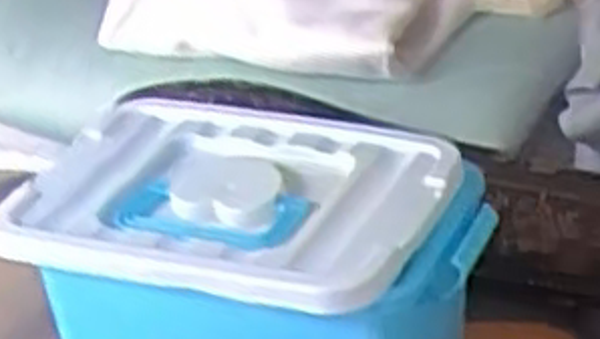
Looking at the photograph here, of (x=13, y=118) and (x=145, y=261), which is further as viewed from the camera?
(x=13, y=118)

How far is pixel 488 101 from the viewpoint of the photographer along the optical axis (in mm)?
955

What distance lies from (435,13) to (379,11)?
0.317 ft

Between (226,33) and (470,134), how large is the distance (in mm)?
230

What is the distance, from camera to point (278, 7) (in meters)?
1.005

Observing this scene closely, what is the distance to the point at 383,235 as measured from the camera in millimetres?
671

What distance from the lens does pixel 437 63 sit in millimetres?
987

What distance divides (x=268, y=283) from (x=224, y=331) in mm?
54

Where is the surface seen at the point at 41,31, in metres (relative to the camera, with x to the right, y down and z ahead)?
(-0.235, -0.125, 1.165)

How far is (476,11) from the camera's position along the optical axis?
1.029m

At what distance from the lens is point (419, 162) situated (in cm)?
73.4

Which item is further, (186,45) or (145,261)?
(186,45)

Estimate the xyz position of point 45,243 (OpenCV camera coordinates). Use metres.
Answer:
(-0.140, 0.041, 0.709)

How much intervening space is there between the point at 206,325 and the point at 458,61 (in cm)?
39.3

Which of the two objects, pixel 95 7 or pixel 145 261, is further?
pixel 95 7

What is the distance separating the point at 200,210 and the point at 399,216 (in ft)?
0.389

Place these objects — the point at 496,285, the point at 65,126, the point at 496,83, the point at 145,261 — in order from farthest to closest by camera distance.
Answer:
the point at 65,126, the point at 496,83, the point at 496,285, the point at 145,261

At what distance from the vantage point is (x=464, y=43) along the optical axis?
3.300 ft

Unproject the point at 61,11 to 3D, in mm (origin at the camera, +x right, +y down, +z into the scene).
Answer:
(-218, -145, 1172)

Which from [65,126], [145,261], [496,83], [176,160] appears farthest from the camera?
[65,126]

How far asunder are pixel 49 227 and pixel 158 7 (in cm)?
41.6

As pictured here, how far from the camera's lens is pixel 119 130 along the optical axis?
2.669 feet

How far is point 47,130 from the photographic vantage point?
1.094 m
